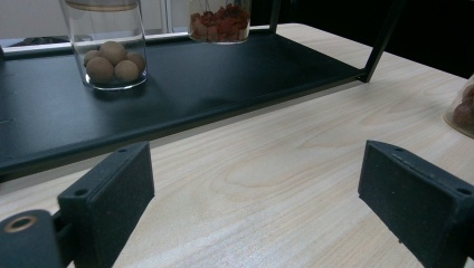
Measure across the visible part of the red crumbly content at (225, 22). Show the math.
Actual size ≈ 5.7 cm
Endpoints: (190, 22), (248, 22)
Apparent size = 248 - 190 = 58 px
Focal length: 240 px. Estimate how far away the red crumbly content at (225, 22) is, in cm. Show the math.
Distance from the camera = focal length · actual size / apparent size = 240 · 5.7 / 58 = 23.6 cm
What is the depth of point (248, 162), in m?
0.18
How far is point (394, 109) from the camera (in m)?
0.27
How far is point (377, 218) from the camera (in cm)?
15.2
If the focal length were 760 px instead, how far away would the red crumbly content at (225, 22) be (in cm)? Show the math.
Distance from the camera = focal length · actual size / apparent size = 760 · 5.7 / 58 = 74.7 cm
